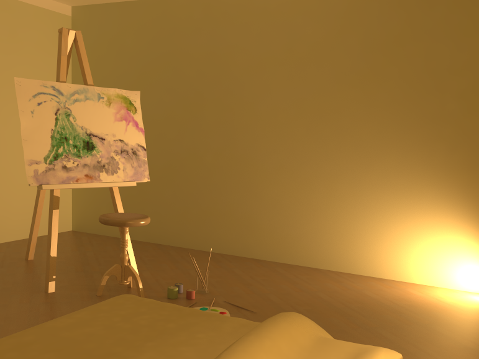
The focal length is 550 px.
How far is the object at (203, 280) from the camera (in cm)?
397.0
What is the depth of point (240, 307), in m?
3.67
